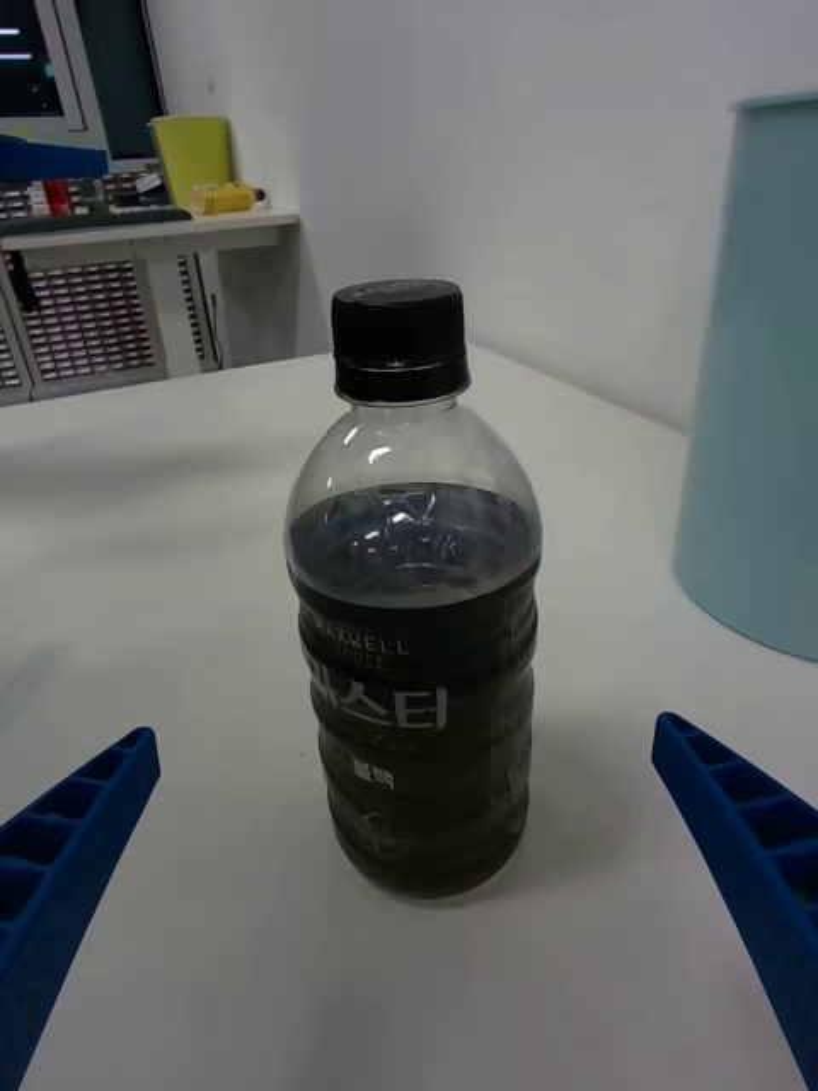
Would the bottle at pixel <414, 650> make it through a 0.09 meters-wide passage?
yes

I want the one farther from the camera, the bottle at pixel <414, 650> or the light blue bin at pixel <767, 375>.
light blue bin

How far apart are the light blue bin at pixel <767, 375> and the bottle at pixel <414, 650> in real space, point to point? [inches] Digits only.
8.2

